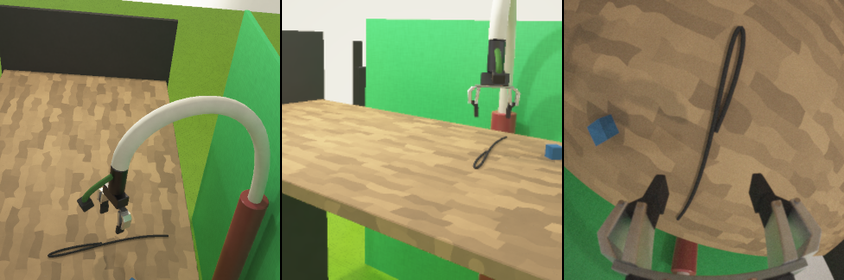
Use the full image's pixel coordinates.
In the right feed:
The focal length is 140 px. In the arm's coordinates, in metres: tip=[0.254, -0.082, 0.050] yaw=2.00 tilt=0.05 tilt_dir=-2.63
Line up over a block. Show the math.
Block: pixel (602, 129)
Spot straight below the gripper: (708, 147)
Error right in the image ≈ -0.140 m
Error up in the image ≈ 0.035 m
Image right, in the arm's axes = (cos(yaw), sin(yaw)) = (cos(2.00), sin(2.00)) = (-0.416, 0.909)
Image up, in the arm's axes = (-sin(yaw), cos(yaw)) = (-0.909, -0.416)
Move = error right × image right + error up × image up = -0.140 × (-0.416, 0.909) + 0.035 × (-0.909, -0.416) = (0.026, -0.142) m
New position = tip + move = (0.254, -0.082) + (0.026, -0.142) = (0.280, -0.224) m
Distance to move = √(0.026² + (-0.142)²) = 0.144 m
Already lined up (within 0.02 m)? 0.144 ≥ 0.02, so no
